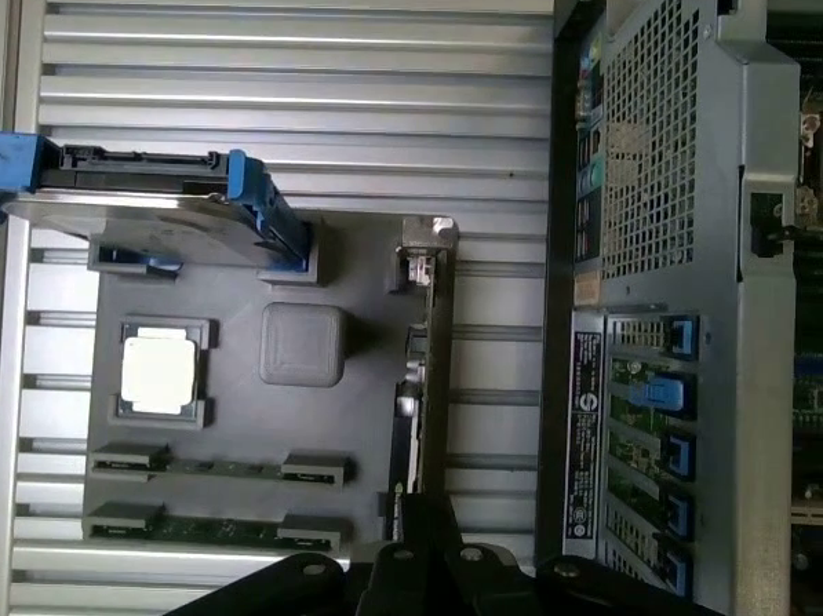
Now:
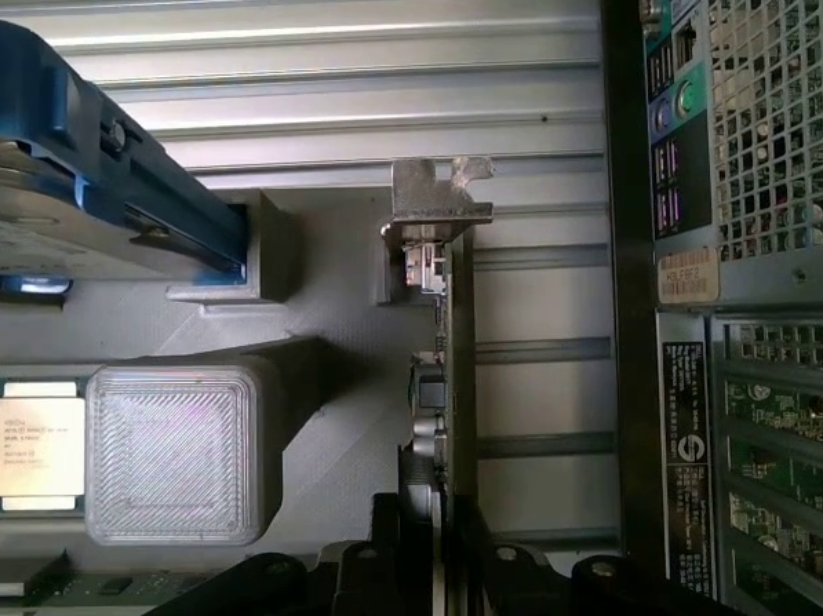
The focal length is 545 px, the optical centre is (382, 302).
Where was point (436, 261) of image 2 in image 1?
[425, 266]
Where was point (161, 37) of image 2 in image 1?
[252, 100]
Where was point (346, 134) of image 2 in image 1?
[375, 175]
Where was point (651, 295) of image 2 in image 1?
[570, 299]
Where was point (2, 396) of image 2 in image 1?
[136, 335]
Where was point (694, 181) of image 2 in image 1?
[595, 227]
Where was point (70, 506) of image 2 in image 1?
[177, 412]
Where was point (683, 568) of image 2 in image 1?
[576, 480]
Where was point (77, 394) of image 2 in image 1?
[186, 338]
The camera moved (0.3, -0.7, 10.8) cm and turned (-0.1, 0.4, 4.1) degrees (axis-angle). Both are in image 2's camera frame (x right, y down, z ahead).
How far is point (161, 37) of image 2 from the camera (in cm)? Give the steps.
In image 1: (252, 100)
Lens distortion: small
With the camera's turn undone = (252, 100) rotated by (0.1, -0.4, -4.1) degrees = (234, 109)
Disparity in x = 234 - 161 = 73 px
Pixels from centre = 234 - 382 = -148 px
Depth = (focal length · move right - pixels from centre · move ahead) / disparity = (545 · 0.3 - (-148) · 10.8) / 73 = (163.5 - (-1598.4)) / 73 = 1761.9 / 73 = 24.1 cm
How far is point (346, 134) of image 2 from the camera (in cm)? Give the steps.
In image 1: (375, 175)
Lens distortion: small
With the camera's turn undone = (375, 175) rotated by (0.1, -0.4, -4.1) degrees = (362, 175)
Disparity in y = 175 - 134 = 41 px
Pixels from centre = 175 - 302 = -127 px
Depth = (focal length · move down - pixels from centre · move ahead) / disparity = (545 · (-0.7) - (-127) · 10.8) / 41 = (-381.5 - (-1371.6)) / 41 = 990.1 / 41 = 24.1 cm
